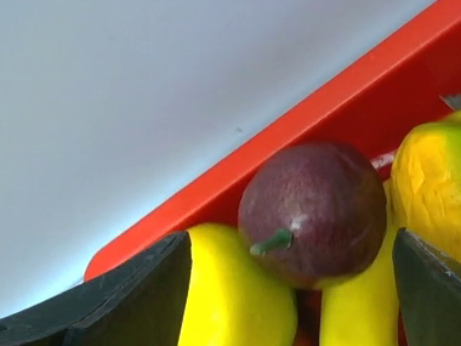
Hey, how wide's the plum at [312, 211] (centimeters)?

Approximately 5.4 cm.

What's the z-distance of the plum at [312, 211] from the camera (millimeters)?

Approximately 158 mm.

